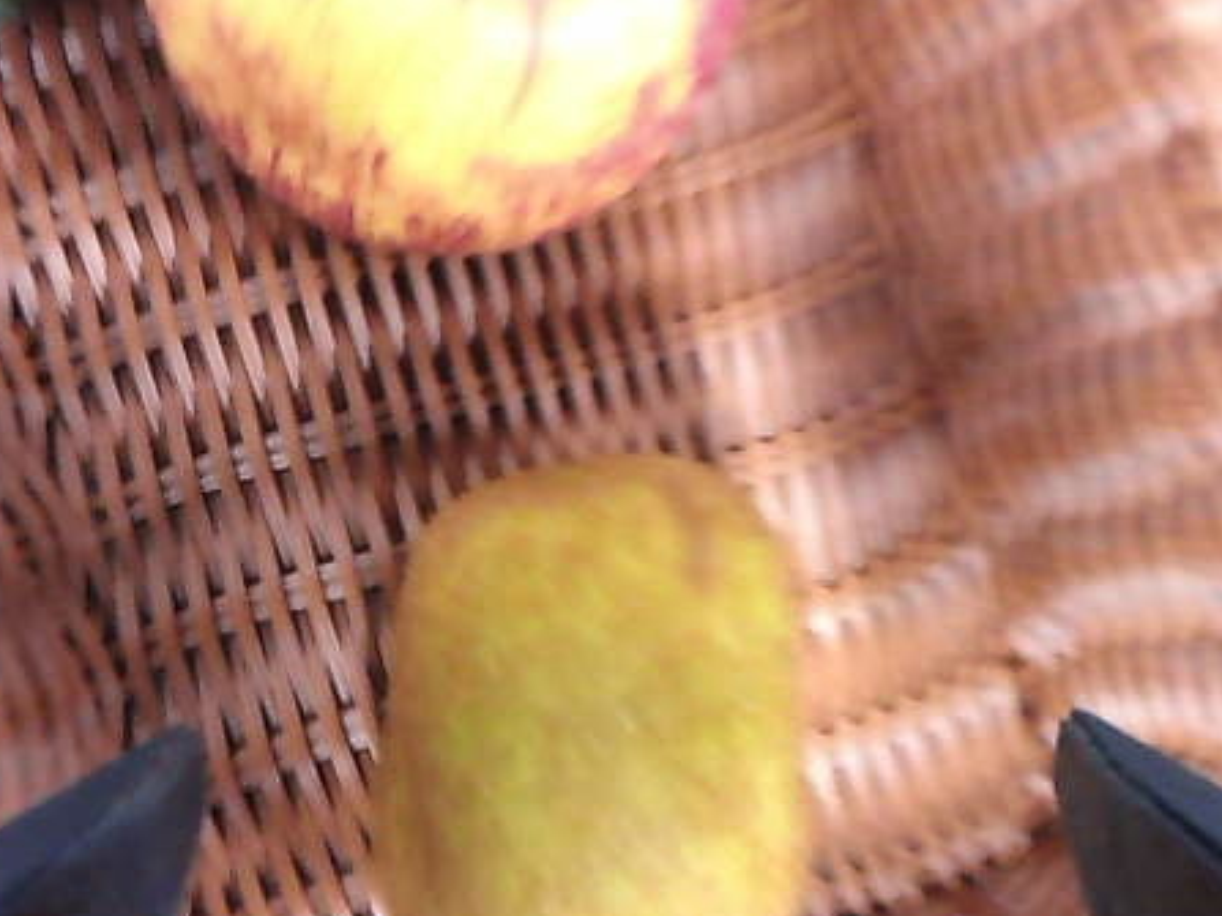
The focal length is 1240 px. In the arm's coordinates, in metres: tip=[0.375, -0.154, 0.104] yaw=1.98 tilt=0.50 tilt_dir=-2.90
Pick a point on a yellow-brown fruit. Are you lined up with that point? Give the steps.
Yellow-brown fruit: pixel (591, 742)
Where the gripper would land: (633, 740)
Gap right in the image: about -0.004 m
Gap up in the image: about 0.000 m
Image right, in the arm's axes = (cos(yaw), sin(yaw)) = (cos(1.98), sin(1.98)) = (-0.398, 0.917)
Image up, in the arm's axes = (-sin(yaw), cos(yaw)) = (-0.917, -0.398)
Move = gap right * image right + gap up * image up = -0.004 * (-0.398, 0.917) + 0.000 * (-0.917, -0.398) = (0.002, -0.004) m
Target = tip + move = (0.375, -0.154) + (0.002, -0.004) = (0.377, -0.158) m
Distance to move = sqrt(0.002^2 + (-0.004)^2) = 0.004 m
Lined up (within 0.02 m)? 0.004 < 0.02, so yes
